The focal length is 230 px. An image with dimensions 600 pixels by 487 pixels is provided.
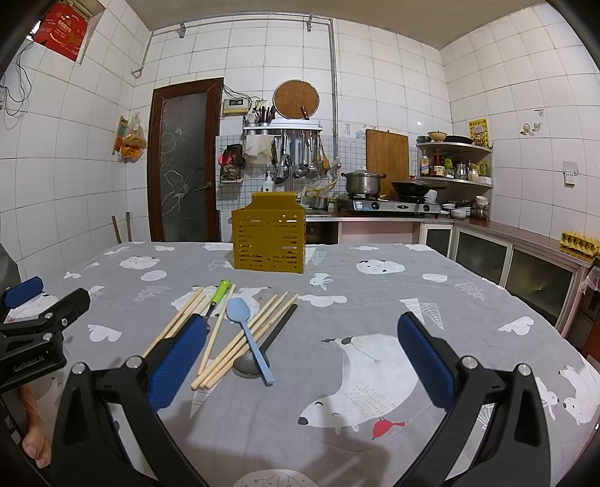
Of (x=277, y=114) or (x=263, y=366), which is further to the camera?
(x=277, y=114)

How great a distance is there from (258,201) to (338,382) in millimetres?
431

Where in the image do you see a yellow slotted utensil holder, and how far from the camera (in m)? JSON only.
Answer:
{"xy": [268, 239], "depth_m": 0.470}

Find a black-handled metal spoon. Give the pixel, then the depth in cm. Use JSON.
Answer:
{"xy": [263, 346], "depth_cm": 24.3}

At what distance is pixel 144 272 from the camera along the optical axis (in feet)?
1.457

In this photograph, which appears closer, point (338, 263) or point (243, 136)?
point (338, 263)

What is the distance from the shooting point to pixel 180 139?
5.096ft

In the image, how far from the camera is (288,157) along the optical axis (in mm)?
1642

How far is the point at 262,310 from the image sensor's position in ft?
1.042

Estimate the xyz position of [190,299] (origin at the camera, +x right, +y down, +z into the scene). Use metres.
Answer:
(-0.181, 0.088, 0.342)

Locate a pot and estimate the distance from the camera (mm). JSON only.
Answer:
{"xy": [362, 182], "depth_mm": 1449}

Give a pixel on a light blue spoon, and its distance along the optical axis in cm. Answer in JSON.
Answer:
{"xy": [247, 329], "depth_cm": 26.4}

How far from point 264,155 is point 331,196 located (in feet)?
2.011

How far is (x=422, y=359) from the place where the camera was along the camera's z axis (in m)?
0.075

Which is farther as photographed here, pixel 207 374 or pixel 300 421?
pixel 207 374

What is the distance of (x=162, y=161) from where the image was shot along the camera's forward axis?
5.156 ft

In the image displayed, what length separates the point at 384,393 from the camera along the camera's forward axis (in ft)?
0.563

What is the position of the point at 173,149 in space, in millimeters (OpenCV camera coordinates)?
(-1037, -791, 1565)

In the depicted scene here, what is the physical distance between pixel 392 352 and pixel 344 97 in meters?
1.980

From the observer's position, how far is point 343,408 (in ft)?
0.523

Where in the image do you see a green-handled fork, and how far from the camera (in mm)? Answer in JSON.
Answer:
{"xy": [216, 298], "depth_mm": 349}

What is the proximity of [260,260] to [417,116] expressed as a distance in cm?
217.0
